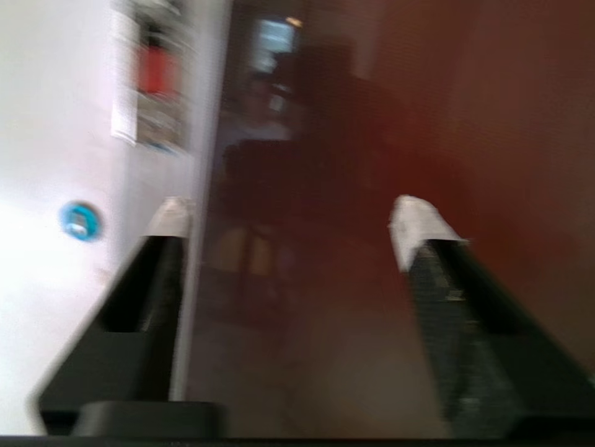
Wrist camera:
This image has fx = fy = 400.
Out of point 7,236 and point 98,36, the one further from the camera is point 7,236.
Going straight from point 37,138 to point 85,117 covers 7.2 cm.
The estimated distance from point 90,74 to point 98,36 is 4.0 cm.
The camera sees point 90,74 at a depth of 41.4 cm.
